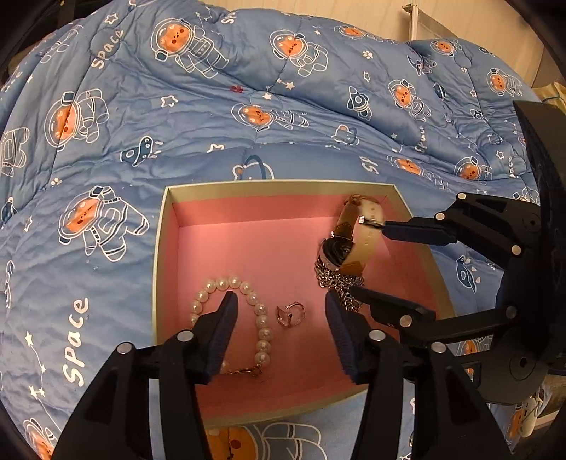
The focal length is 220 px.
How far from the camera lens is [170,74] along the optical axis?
219 mm

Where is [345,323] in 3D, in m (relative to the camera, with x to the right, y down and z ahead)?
(0.027, 0.036, 0.085)

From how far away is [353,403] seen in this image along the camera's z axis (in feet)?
0.39

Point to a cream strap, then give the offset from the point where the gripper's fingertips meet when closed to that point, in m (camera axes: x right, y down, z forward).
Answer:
[364,230], offset (0.054, -0.040, 0.004)

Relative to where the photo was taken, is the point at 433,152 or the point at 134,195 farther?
the point at 433,152

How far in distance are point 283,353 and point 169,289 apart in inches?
3.42

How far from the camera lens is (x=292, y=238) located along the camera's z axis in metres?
0.19

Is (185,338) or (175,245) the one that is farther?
(175,245)

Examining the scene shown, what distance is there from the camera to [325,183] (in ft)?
0.54

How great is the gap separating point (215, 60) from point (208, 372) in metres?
0.36

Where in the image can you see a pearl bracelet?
(260, 320)

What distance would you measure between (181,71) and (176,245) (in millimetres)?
271

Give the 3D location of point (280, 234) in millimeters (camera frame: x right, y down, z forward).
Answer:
(-2, -3, 187)

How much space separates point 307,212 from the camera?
7.63 inches

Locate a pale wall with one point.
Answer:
(460, 21)

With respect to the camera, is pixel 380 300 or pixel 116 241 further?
pixel 116 241

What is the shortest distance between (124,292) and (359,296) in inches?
6.68

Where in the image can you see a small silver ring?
(290,314)

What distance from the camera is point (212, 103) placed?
26.4 cm

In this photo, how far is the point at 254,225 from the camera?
0.19 metres

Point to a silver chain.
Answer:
(337, 281)

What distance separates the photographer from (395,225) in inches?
5.62
